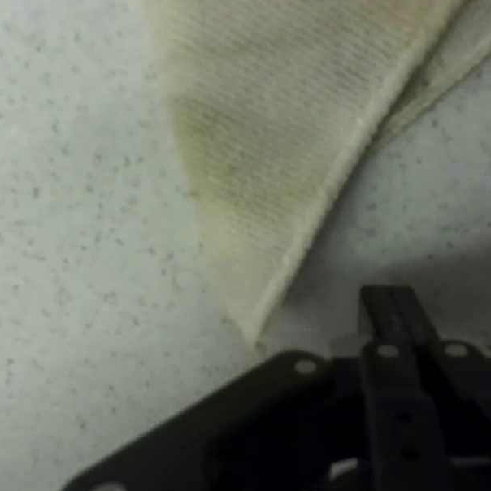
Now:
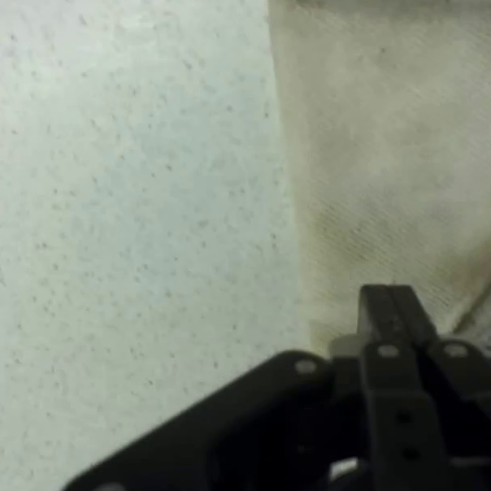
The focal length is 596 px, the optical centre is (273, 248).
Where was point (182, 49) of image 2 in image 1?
out of view
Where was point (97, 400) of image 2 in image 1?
out of view
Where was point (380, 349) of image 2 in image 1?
on the gripper
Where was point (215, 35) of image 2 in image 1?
out of view
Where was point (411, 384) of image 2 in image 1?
on the gripper
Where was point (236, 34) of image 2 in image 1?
out of view
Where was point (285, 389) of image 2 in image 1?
on the gripper
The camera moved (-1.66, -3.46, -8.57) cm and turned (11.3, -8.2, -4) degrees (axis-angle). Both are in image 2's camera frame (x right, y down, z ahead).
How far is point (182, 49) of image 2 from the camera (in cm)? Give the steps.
In image 1: out of view, so can't triangulate
Estimated depth: about 21.9 cm
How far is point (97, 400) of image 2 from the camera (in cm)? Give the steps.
In image 1: out of view, so can't triangulate
Estimated depth: about 28.2 cm
